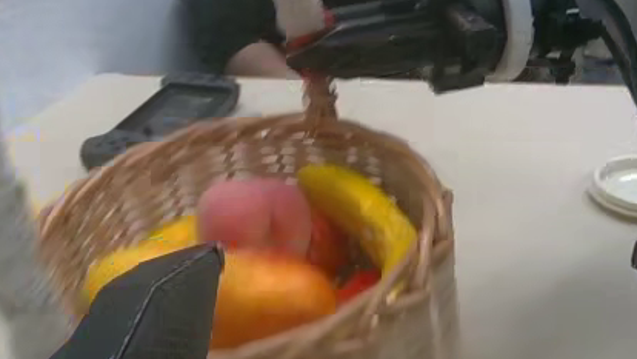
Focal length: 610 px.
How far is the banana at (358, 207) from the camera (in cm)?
31.0
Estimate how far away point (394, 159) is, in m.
0.300
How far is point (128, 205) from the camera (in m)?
0.329
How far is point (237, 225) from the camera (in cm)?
29.3
